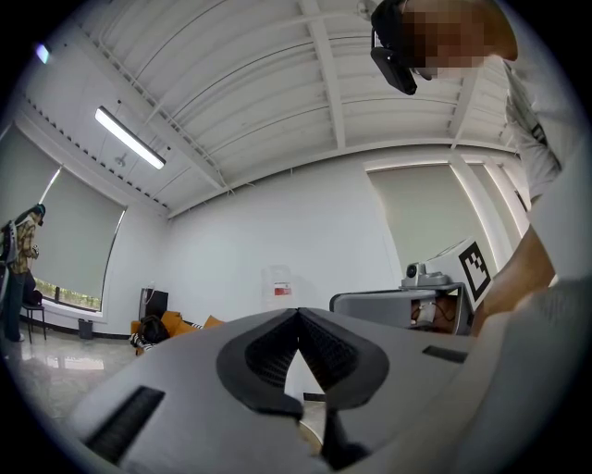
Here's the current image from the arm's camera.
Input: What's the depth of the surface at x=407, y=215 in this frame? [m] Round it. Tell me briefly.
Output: Looks like 1.4 m.
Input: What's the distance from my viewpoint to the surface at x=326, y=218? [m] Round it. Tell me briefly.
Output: Looks like 1.5 m.
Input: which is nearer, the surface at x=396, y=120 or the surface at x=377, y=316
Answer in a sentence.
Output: The surface at x=377, y=316 is nearer the lens.
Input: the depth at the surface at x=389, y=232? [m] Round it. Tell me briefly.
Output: 1.3 m, roughly.
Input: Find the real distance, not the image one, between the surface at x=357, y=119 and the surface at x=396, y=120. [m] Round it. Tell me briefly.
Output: About 0.6 m apart.
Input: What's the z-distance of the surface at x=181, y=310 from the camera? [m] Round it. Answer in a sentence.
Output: Its depth is about 1.7 m.
